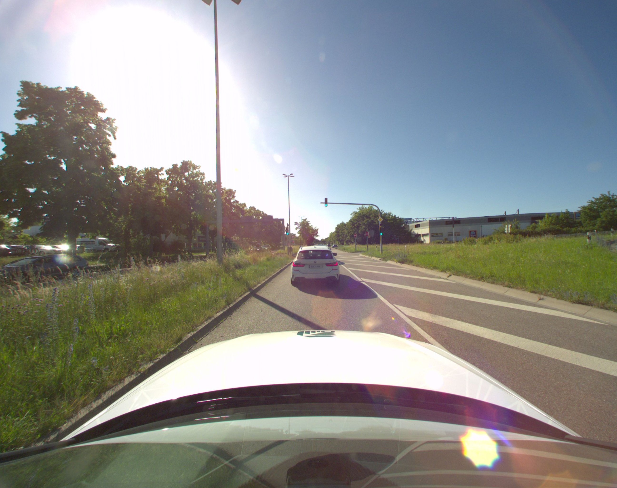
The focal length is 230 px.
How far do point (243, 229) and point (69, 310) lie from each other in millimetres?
71619

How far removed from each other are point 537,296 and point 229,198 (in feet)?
210

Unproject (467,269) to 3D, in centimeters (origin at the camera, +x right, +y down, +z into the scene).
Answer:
(631, 107, 942)

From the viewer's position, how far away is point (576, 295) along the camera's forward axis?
530 centimetres

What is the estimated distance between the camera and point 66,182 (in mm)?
20741

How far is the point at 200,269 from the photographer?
803cm

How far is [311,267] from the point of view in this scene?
7.79 m

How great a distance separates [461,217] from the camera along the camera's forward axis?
7150 cm

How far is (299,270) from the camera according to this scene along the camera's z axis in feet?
25.7

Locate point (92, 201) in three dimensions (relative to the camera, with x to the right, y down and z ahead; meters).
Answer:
(-21.61, -3.93, 22.67)

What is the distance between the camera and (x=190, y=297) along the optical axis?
5.43 m

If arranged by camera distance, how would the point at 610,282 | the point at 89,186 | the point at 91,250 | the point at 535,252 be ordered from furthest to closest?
the point at 91,250 > the point at 89,186 > the point at 535,252 > the point at 610,282

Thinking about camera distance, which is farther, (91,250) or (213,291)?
(91,250)

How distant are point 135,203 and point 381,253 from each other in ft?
88.6

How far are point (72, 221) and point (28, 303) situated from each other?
25.3 meters

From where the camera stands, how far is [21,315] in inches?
118

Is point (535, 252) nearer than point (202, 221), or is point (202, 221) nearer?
point (535, 252)

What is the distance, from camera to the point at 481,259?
11.9 meters

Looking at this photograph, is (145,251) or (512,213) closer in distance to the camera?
(145,251)

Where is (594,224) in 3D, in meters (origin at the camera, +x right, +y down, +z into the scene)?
(56.17, -3.49, 46.11)

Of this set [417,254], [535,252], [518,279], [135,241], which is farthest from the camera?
[135,241]

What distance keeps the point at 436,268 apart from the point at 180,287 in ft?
36.0

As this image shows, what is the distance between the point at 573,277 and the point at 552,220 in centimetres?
6386
